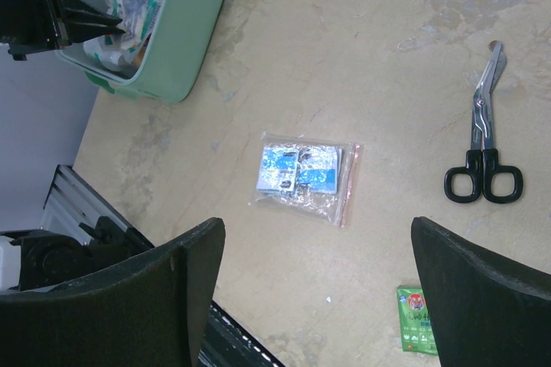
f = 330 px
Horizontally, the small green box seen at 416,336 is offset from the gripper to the right.
